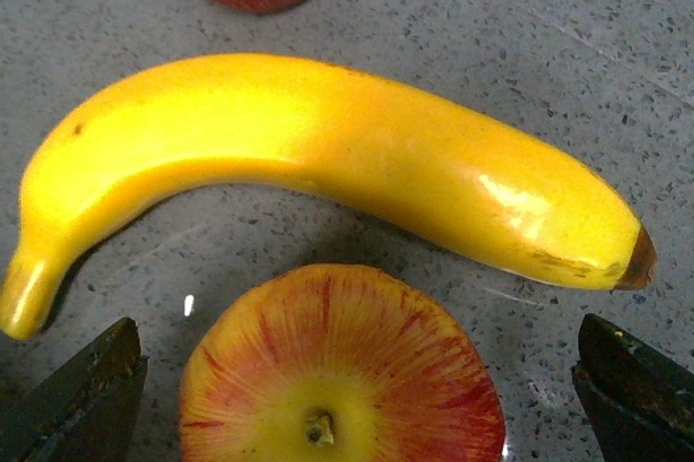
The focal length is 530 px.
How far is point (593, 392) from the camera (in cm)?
9.2
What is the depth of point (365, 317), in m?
0.098
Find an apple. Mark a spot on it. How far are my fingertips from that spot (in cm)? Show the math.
Where the fingertips would meet: at (347, 324), depth: about 10.2 cm
Apple: at (341, 398), depth: about 9.6 cm
Ahead = object depth - fingertip depth = 9.6 - 10.2 = -0.6 cm
Right of the fingertips: about -0.1 cm
Down from the fingertips: about 1.2 cm
Straight-line distance = sqrt(ahead^2 + right^2 + down^2) = sqrt((-0.6)^2 + (-0.1)^2 + 1.2^2) = 1.3 cm
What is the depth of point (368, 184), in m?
0.142
